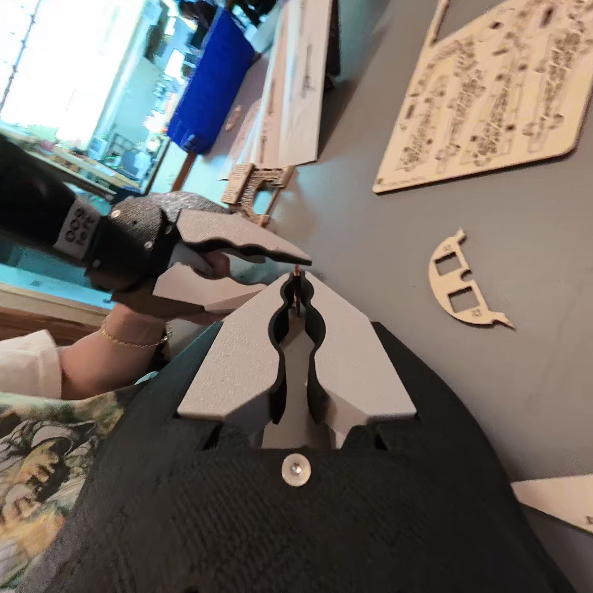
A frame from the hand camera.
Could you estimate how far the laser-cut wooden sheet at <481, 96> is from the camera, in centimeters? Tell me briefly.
The laser-cut wooden sheet at <481, 96> appears at a camera distance of 13.0 centimeters.

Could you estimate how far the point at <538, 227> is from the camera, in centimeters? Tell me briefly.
The point at <538, 227> appears at a camera distance of 9.6 centimeters.

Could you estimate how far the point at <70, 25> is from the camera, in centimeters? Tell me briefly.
The point at <70, 25> appears at a camera distance of 390.8 centimeters.

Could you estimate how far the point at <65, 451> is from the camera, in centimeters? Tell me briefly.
The point at <65, 451> appears at a camera distance of 24.4 centimeters.

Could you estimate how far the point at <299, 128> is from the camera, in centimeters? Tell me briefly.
The point at <299, 128> appears at a camera distance of 25.3 centimeters.

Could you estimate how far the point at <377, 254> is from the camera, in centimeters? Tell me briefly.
The point at <377, 254> appears at a camera distance of 14.8 centimeters.

